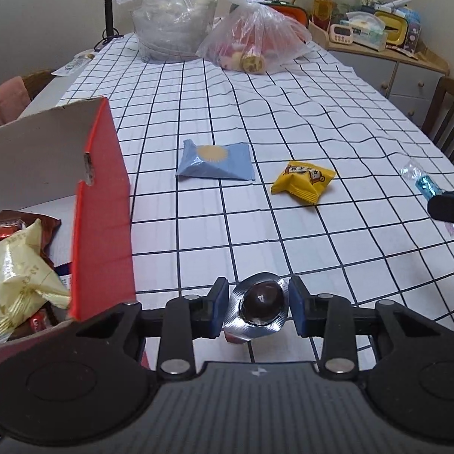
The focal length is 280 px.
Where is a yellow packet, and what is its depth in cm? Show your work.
Position in the image: (305, 181)
Edge pixels: (279, 175), (325, 187)
Size in the image = sqrt((325 - 279)^2 + (187 - 175)^2) = 48 px
Real size: about 5.2 cm
Depth = focal length * real size / size in the image = 280 * 5.2 / 48 = 30.3 cm
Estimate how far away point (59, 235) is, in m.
0.235
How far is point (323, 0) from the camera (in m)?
0.697
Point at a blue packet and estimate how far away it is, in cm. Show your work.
Position in the image: (204, 160)
Edge pixels: (181, 157), (251, 161)
Size in the image = sqrt((251 - 181)^2 + (161 - 157)^2) = 70 px
Real size: about 8.1 cm
Depth = focal length * real size / size in the image = 280 * 8.1 / 70 = 32.4 cm
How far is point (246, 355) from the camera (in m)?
0.186
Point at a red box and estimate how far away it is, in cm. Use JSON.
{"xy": [56, 157], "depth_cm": 23.1}
